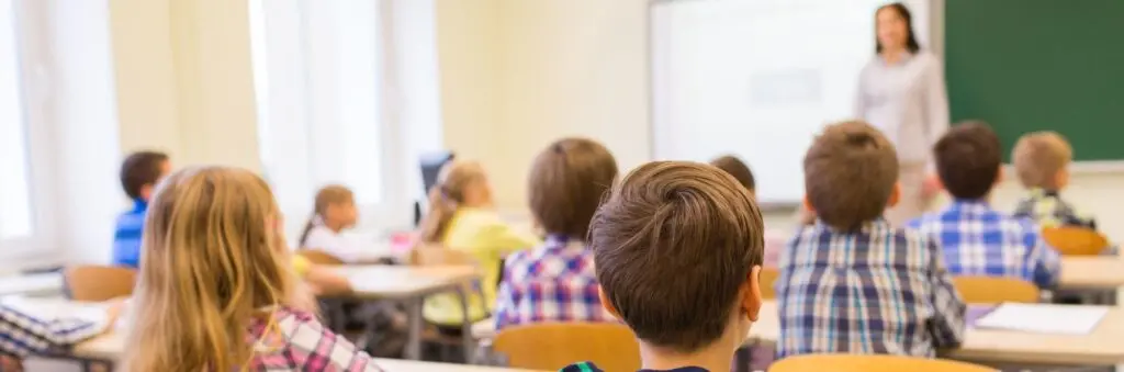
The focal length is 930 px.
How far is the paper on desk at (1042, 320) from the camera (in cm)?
227.9
